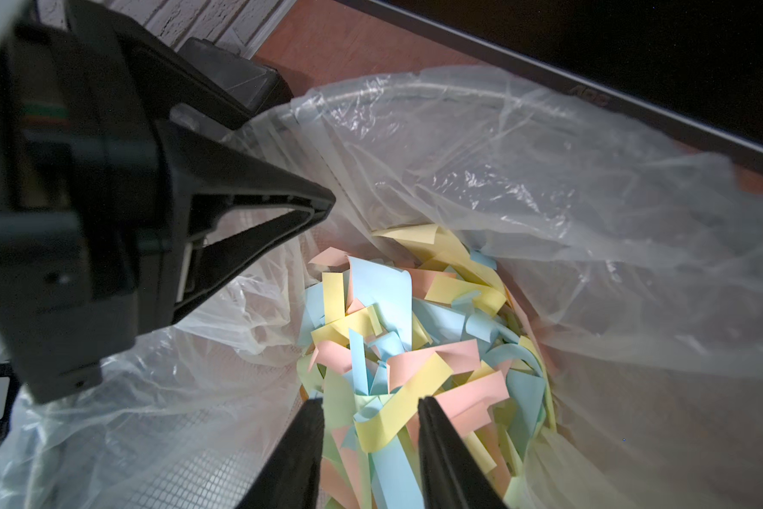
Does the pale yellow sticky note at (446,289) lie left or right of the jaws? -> right
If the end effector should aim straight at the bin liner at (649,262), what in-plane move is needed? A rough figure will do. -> right by 8 centimeters, up by 5 centimeters
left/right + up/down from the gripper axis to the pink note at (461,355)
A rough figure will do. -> right by 6 centimeters, down by 5 centimeters
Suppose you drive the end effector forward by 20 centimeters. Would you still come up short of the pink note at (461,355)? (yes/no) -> no
